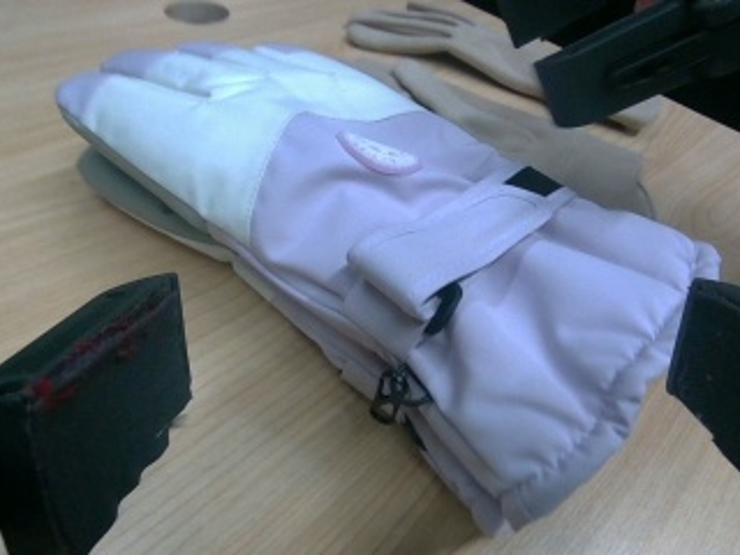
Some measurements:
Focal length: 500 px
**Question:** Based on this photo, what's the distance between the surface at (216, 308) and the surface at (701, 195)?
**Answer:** 294 millimetres

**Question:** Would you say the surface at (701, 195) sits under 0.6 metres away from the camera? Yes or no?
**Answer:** yes

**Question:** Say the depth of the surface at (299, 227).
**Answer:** 159 millimetres, roughly.

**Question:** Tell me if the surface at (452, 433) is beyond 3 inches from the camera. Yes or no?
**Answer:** yes

